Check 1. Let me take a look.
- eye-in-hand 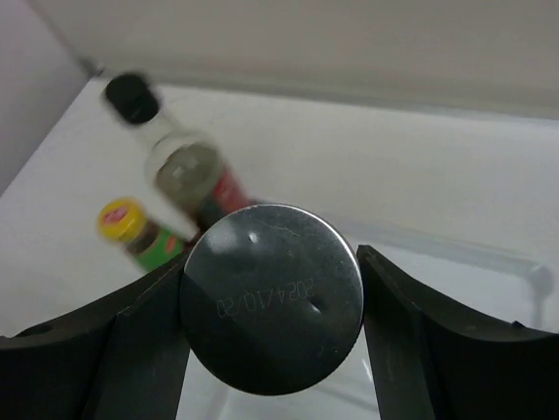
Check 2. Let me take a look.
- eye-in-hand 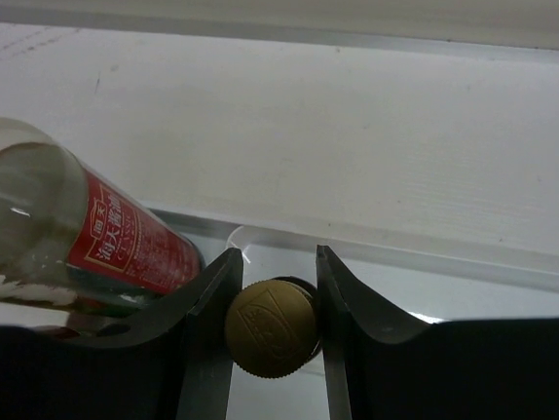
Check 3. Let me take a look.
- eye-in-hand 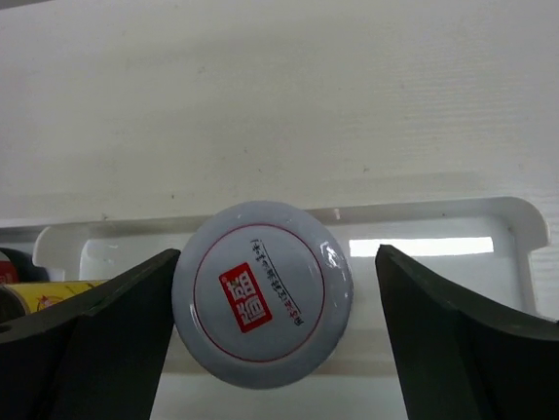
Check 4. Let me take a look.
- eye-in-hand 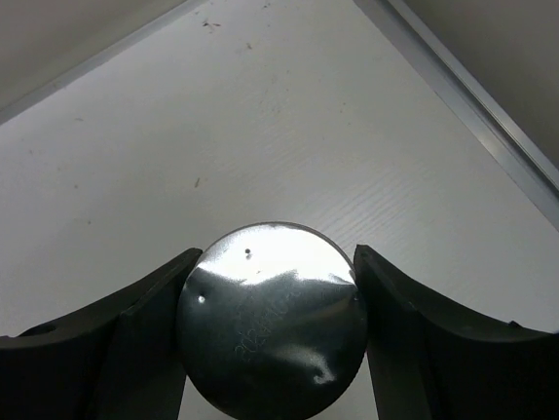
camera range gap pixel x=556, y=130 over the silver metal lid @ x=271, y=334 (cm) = 17.3
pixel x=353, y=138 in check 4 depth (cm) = 28.4
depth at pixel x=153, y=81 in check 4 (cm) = 31.4
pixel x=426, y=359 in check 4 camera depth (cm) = 7.1
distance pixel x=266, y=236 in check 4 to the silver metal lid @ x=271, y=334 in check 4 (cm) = 2.7
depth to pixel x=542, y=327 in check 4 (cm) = 23.9
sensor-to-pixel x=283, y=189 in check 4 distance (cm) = 27.9
